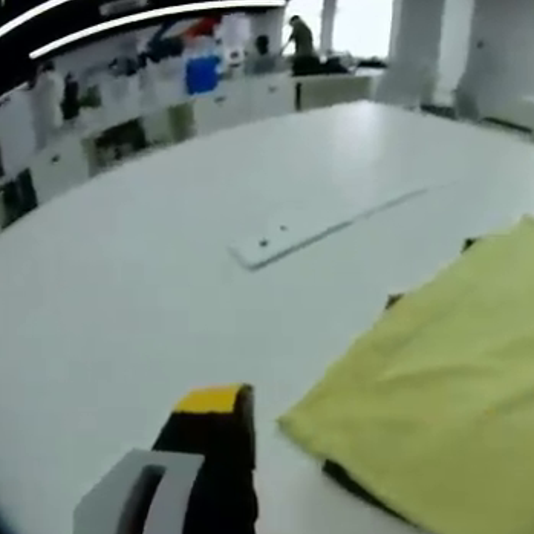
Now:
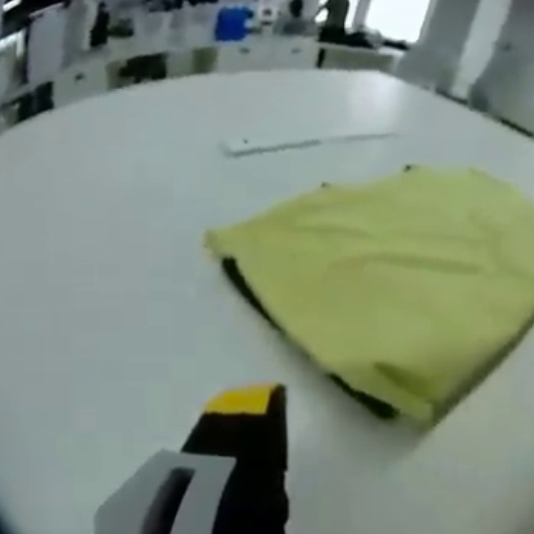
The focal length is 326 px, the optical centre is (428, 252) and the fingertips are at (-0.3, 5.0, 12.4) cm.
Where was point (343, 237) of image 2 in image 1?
[446, 383]
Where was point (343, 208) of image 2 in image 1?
[429, 336]
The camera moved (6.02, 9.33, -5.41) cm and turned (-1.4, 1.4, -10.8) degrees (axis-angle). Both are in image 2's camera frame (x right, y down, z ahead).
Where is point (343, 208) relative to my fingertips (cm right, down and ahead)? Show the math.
Match in image 1: (429, 336)
Lens distortion: small
Without the rotation = (429, 336) rotated by (1.4, -1.4, 10.8) degrees = (406, 326)
Shift in y = 326 - 208 = 118 px
Pixels from centre = 326 - 252 = 74 px
Depth = (focal length · move down - pixels from centre · move ahead) / shift = (326 · 9.33 - 74 · (-5.41)) / 118 = (3041.58 - (-400.34)) / 118 = 3441.92 / 118 = 29.2 cm
Right of the camera ≈ -7.9 cm
Down from the camera ≈ -4.1 cm
Offset = (right, down, depth) - fingertips = (-7.9, -4.1, 29.2) - (-0.3, 5.0, 12.4) = (-7.6, -9.1, 16.8) cm
Would the fingertips close on that exact spot? no
